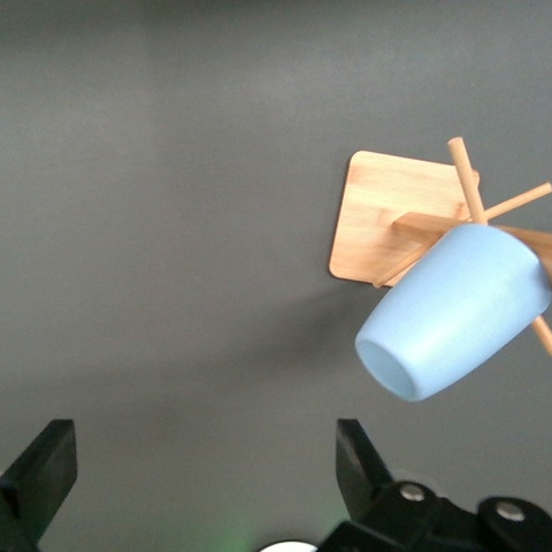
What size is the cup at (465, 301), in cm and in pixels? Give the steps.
Actual size ≈ 12.2 cm
Endpoints: (382, 384), (523, 244)
Size in the image = √((523 - 382)² + (384 - 244)²) = 199 px
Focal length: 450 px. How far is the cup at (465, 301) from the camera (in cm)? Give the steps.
Distance = focal length × actual size / size in the image = 450 × 12.2 / 199 = 27.6 cm
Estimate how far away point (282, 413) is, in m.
0.62
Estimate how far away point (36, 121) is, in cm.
57.4
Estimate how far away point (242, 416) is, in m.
0.63
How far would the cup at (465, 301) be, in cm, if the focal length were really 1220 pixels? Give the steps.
Distance = focal length × actual size / size in the image = 1220 × 12.2 / 199 = 74.8 cm
